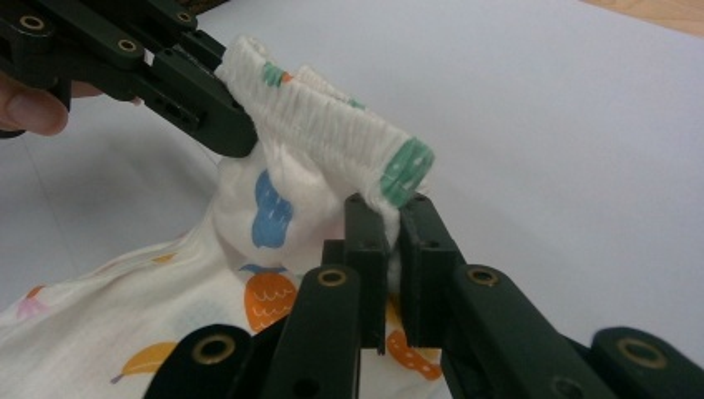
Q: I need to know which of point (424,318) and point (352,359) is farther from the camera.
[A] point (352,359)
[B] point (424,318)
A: [B] point (424,318)
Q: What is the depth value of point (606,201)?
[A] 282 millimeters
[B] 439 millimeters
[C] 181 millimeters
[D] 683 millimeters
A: [C] 181 millimeters
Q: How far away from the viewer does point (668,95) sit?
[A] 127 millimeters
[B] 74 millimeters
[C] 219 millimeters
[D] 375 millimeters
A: [C] 219 millimeters
